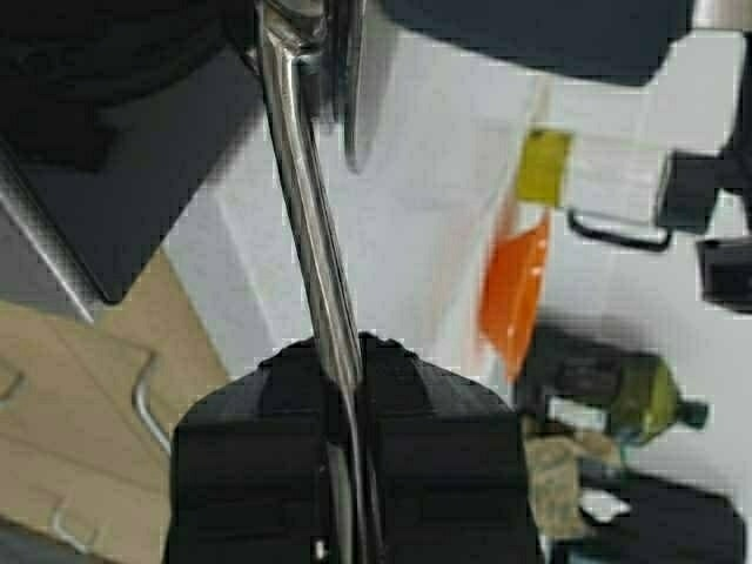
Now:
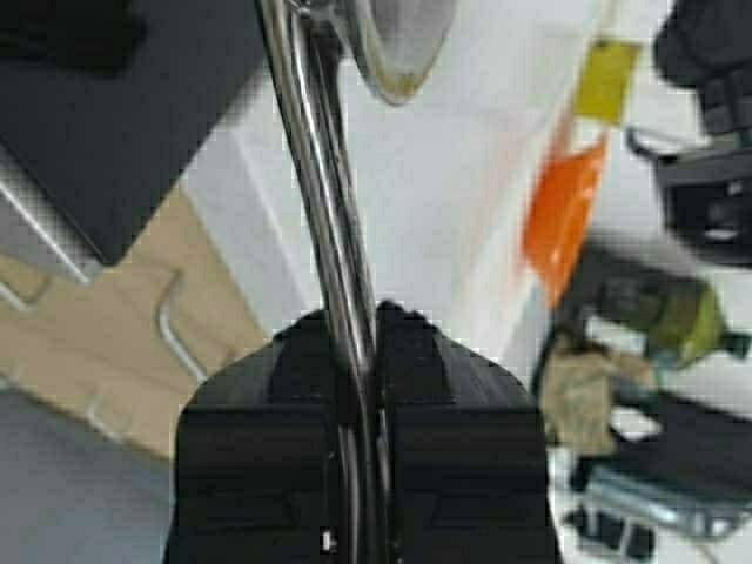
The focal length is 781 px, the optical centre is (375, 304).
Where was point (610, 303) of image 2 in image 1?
[569, 382]
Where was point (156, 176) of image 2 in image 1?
[152, 224]
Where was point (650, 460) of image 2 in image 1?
[621, 543]
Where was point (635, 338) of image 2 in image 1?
[597, 415]
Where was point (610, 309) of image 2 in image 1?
[570, 388]
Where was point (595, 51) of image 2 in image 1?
[530, 142]
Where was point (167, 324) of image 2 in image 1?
[143, 405]
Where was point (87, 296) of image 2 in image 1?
[58, 392]
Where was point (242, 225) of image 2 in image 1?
[222, 284]
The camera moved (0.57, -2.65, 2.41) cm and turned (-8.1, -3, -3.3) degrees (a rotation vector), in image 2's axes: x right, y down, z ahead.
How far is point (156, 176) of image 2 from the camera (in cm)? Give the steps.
Same point in image 1: (152, 224)
Lens distortion: small
Without the rotation = (152, 224) rotated by (8.1, 3, 3.3) degrees = (199, 100)
Shift in y = 100 - 176 = -76 px
Pixels from centre = 100 - 304 = -204 px
Depth = (focal length * move down - pixels from centre * move ahead) / shift = (781 * (-2.65) - (-204) * 2.41) / (-76) = (-2069.65 - (-491.64)) / (-76) = -1578.01 / (-76) = 20.8 cm
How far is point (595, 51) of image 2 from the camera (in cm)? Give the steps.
Same point in image 1: (530, 142)
Lens distortion: small
Without the rotation = (530, 142) rotated by (8.1, 3, 3.3) degrees = (593, 31)
Shift in y = 31 - 51 = -20 px
Pixels from centre = 31 - 304 = -273 px
Depth = (focal length * move down - pixels from centre * move ahead) / shift = (781 * (-2.65) - (-273) * 2.41) / (-20) = (-2069.65 - (-657.93)) / (-20) = -1411.72 / (-20) = 70.6 cm
